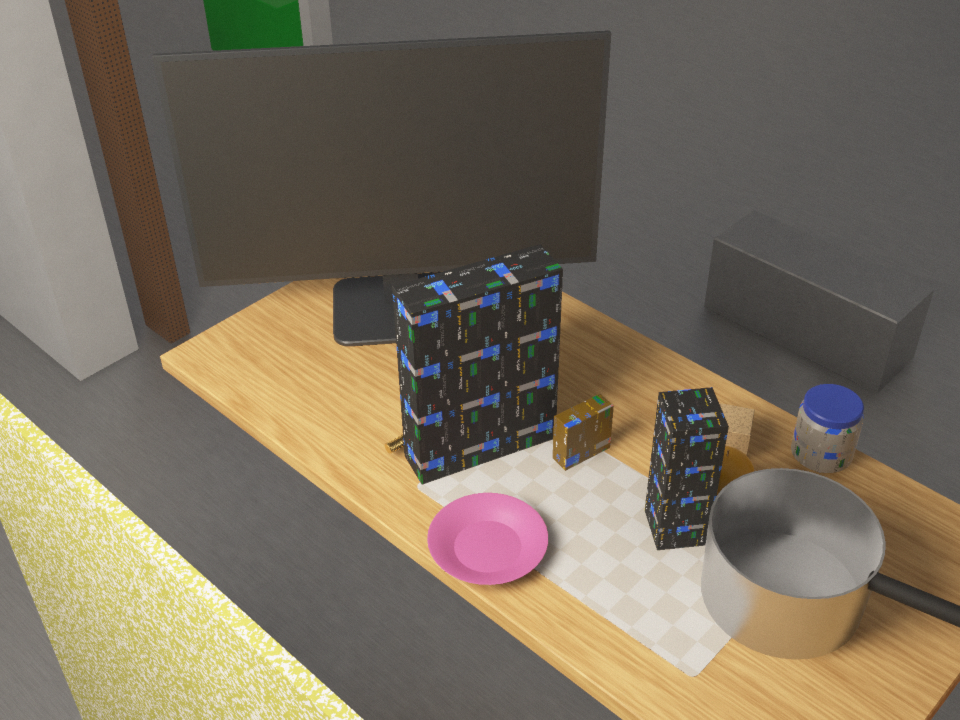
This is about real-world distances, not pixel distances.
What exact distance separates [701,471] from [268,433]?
24.48 inches

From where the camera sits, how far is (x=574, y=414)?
1.555m

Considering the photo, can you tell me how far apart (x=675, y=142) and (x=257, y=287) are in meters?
1.548

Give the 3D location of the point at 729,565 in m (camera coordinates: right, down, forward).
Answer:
(0.281, 0.232, 1.315)

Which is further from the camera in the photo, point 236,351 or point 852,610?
point 236,351

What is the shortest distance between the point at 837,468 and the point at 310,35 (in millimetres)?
1727

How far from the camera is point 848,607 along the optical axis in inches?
51.34

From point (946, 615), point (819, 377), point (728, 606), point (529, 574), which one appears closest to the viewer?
point (946, 615)

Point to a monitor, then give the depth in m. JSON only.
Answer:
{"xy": [386, 160], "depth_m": 1.683}

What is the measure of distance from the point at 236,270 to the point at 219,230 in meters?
0.076

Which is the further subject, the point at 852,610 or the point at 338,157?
the point at 338,157

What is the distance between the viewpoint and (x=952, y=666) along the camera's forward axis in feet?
4.412

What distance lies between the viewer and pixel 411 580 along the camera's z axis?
8.397ft

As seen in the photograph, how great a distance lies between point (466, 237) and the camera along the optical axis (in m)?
1.783

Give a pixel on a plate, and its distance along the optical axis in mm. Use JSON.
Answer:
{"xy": [487, 538], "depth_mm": 1492}

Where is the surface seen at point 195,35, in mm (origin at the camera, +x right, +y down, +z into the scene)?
(-1144, -1305, 4685)

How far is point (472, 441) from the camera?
5.126ft

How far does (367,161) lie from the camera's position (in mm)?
1681

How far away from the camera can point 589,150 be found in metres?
1.704
